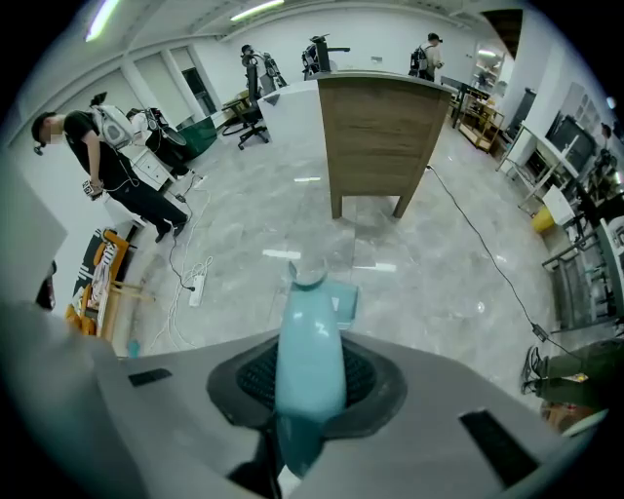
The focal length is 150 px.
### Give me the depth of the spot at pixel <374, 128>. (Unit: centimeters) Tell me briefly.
That's 40.4 centimeters.

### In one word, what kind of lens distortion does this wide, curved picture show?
Fisheye

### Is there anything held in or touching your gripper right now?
A smooth, light blue-green object is at the gripper, though it isn't clear what it is.

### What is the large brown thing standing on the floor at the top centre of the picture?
It is a piece of wooden furniture with short legs.

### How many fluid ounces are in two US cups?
16 fluid ounces

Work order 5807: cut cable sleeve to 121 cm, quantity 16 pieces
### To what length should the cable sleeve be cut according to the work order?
121 cm

